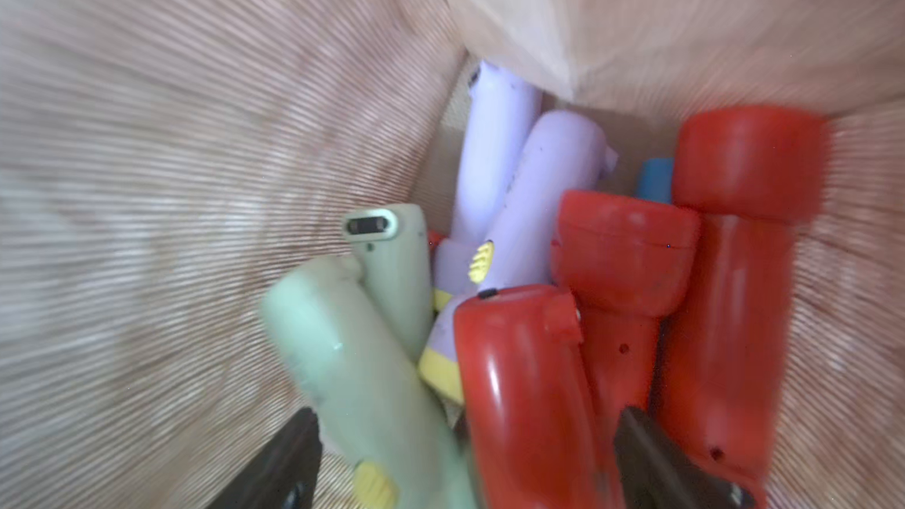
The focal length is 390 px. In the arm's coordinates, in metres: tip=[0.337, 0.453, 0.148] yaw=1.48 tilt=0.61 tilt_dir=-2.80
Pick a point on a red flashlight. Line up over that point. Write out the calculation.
Red flashlight: at (525, 403)
Going straight down, the gripper lands at: (482, 413)
Gap right in the picture ≈ 0.012 m
Gap up in the picture ≈ 0.004 m
Picture right, in the arm's axes = (cos(yaw), sin(yaw)) = (cos(1.48), sin(1.48)) = (0.091, 0.996)
Picture up, in the arm's axes = (-sin(yaw), cos(yaw)) = (-0.996, 0.091)
Move = gap right × picture right + gap up × picture up = 0.012 × (0.091, 0.996) + 0.004 × (-0.996, 0.091) = (-0.003, 0.012) m
Goal = tip + move = (0.337, 0.453) + (-0.003, 0.012) = (0.334, 0.465) m
Distance to move = √((-0.003)² + 0.012²) = 0.012 m
Lined up already (within 0.02 m)? 0.012 < 0.02, so yes
